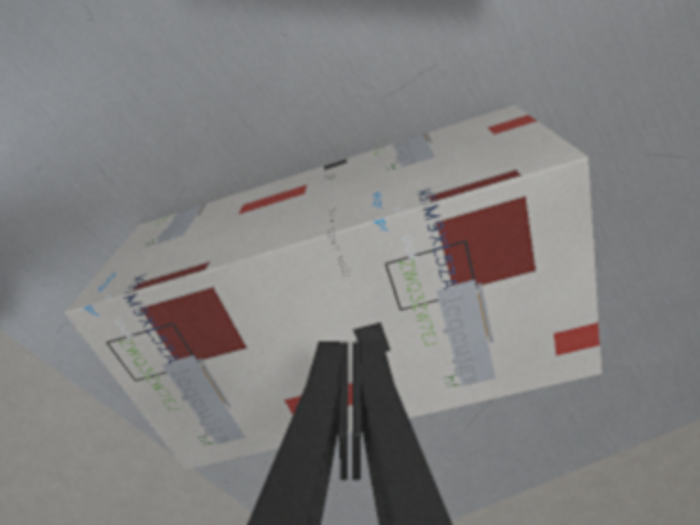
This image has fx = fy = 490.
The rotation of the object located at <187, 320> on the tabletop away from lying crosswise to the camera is 18 deg.
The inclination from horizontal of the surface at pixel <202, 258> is 90 deg.
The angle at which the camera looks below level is 61 deg.
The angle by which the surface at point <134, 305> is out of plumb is 89 deg.
